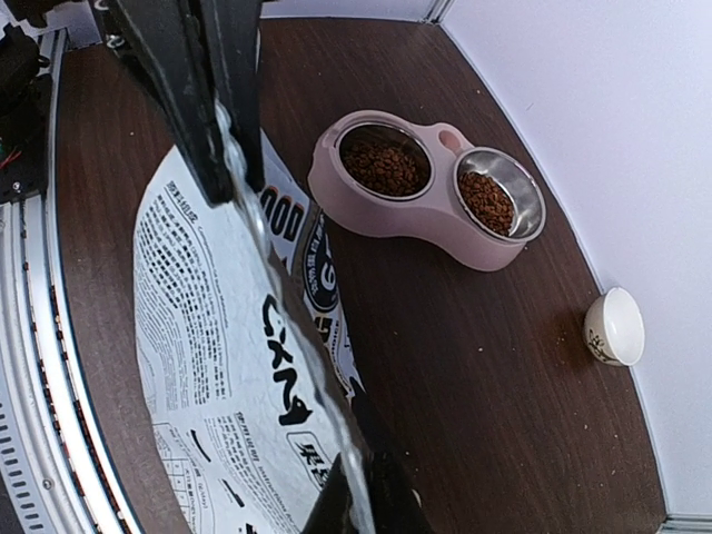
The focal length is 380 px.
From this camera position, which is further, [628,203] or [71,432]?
[628,203]

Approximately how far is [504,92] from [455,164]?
32.6 cm

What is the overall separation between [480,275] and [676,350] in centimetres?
38.7

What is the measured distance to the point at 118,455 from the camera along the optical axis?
0.872ft

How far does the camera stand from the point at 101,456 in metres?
0.259

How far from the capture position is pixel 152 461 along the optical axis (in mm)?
276

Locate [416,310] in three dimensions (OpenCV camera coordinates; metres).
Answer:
(0.062, 0.052, 0.419)

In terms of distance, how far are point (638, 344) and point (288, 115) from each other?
1.983 feet

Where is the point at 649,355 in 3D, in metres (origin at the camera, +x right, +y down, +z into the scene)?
(0.493, 0.156, 0.503)

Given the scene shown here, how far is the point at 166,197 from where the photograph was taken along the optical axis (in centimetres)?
13.7

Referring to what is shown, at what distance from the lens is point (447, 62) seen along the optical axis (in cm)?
62.0

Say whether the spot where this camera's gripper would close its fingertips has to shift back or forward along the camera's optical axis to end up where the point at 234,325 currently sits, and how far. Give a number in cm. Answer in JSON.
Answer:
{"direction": "forward", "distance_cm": 3.4}

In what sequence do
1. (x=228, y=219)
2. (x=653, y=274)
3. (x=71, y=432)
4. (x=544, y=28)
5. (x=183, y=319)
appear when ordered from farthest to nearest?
(x=544, y=28), (x=653, y=274), (x=71, y=432), (x=183, y=319), (x=228, y=219)

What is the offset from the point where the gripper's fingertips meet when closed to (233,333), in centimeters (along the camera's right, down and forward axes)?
(-4.7, -3.0, 3.5)

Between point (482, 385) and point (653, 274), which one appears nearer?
point (482, 385)

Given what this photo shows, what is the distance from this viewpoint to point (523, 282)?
0.491 metres

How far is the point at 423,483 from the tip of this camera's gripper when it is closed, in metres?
0.321

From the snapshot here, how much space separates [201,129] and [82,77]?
0.512 m

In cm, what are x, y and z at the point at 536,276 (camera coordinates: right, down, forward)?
(25.2, 1.8, 50.3)

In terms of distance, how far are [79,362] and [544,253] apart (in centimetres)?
60.8

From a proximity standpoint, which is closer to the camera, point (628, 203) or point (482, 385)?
point (482, 385)

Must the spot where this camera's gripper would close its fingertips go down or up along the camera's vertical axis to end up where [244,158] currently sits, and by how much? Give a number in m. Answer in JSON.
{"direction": "up", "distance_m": 0.078}

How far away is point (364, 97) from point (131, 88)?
327 millimetres

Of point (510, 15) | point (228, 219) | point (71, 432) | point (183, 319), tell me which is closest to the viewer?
point (228, 219)

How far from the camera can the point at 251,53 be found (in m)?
0.072

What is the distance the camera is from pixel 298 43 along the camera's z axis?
0.511 meters

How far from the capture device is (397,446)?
358 mm
